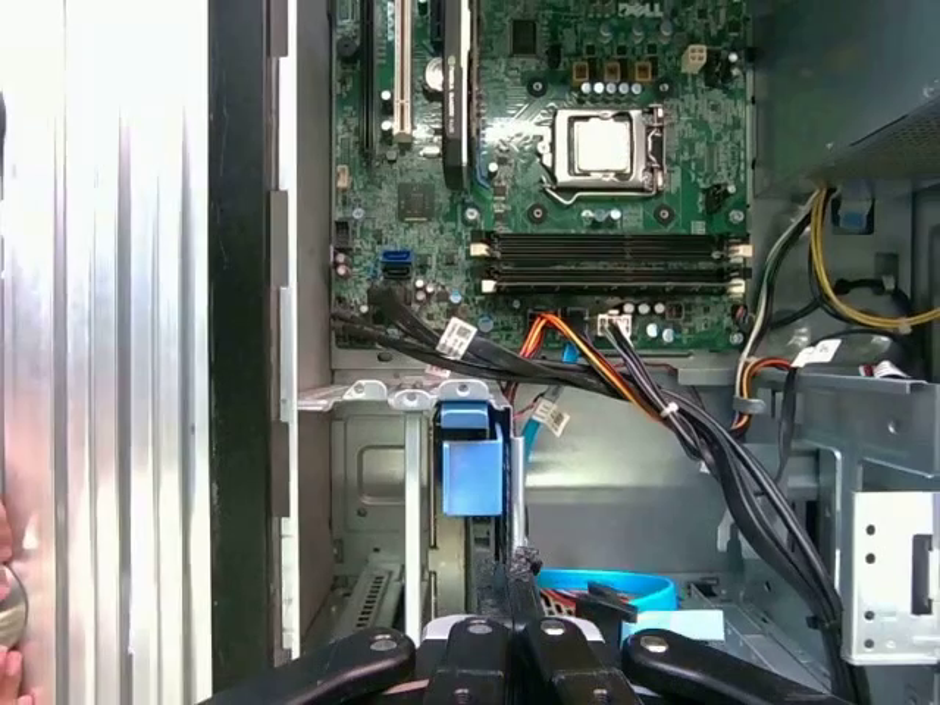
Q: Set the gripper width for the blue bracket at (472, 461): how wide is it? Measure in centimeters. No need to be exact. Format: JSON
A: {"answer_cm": 2}
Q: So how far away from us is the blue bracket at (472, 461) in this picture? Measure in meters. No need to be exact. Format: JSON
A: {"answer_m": 0.21}
